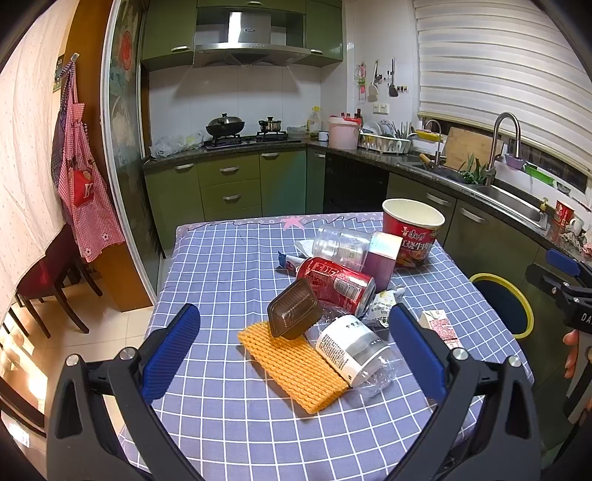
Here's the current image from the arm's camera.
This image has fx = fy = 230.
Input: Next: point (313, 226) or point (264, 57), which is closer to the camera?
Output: point (313, 226)
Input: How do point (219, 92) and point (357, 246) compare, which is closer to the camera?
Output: point (357, 246)
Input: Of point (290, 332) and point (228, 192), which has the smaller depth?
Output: point (290, 332)
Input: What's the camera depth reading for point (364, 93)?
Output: about 1.58m
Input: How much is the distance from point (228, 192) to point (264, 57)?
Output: about 1.20m
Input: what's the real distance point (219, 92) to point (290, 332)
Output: about 2.09m
